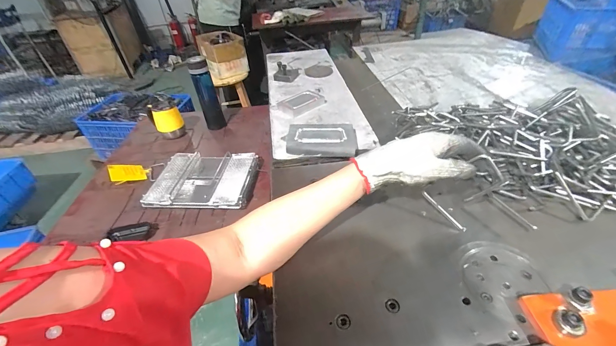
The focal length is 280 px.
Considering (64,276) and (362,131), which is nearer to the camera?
(64,276)

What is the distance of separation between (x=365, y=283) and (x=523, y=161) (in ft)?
1.263

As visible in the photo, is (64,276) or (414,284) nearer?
(64,276)

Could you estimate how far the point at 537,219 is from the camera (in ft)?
1.416

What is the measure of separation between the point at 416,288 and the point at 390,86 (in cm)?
63.2

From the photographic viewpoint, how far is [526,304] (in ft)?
1.087

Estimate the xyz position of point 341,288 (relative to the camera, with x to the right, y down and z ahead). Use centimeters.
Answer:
(4.3, 15.0, 36.2)

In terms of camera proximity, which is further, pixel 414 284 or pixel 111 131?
pixel 111 131

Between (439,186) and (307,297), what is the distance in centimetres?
30.6

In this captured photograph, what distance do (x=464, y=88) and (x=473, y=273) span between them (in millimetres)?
604

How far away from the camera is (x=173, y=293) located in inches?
10.63

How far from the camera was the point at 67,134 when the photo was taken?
2.224 metres

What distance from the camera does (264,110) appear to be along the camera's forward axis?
4.223 feet

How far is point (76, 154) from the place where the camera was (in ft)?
6.884

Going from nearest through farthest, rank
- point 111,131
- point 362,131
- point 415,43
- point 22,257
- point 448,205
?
1. point 22,257
2. point 448,205
3. point 362,131
4. point 415,43
5. point 111,131

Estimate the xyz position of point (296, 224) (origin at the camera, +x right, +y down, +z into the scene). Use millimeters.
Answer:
(-16, 72, 389)

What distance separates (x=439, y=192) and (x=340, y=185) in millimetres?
214

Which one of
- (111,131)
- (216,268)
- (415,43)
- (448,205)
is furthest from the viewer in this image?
(111,131)

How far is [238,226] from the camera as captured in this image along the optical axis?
38.6cm

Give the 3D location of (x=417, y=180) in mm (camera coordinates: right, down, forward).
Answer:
(143, 10, 364)

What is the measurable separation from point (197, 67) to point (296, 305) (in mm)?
988

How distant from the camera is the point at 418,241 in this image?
0.413 metres

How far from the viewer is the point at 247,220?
1.284 ft
